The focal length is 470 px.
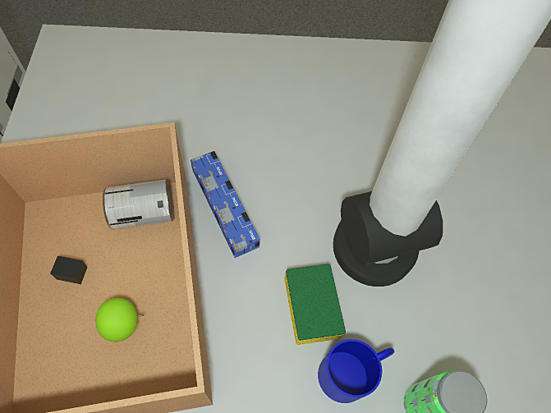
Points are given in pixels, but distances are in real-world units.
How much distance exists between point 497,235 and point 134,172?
0.66m

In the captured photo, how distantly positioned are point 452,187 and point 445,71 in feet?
1.64

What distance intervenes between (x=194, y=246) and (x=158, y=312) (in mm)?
127

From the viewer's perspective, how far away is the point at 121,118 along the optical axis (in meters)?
0.94

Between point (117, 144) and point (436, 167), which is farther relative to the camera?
point (117, 144)

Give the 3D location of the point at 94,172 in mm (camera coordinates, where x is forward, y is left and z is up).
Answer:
(796, 311, 58)

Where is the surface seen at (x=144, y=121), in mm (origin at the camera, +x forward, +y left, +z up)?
(937, 263, 171)

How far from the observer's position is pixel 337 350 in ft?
2.38

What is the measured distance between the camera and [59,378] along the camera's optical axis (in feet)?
2.31

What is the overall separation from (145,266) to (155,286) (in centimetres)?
4.1

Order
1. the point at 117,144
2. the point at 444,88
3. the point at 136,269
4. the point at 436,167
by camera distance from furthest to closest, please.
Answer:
the point at 136,269 → the point at 117,144 → the point at 436,167 → the point at 444,88

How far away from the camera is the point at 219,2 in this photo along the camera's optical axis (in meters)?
1.99

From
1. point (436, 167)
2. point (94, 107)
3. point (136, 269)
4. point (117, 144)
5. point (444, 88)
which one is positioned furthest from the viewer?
point (94, 107)

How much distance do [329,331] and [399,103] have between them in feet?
1.69

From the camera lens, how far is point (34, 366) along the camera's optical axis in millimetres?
709

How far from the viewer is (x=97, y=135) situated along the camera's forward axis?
712 millimetres

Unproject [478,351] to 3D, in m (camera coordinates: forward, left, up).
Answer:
(0.768, -0.321, -0.231)

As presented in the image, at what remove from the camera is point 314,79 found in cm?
101.3

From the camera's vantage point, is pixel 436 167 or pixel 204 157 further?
pixel 204 157

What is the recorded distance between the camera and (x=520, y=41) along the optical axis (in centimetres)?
39.8

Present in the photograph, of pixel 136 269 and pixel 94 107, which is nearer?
pixel 136 269

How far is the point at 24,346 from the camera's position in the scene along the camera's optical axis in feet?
2.37

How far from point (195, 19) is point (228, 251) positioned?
1432mm
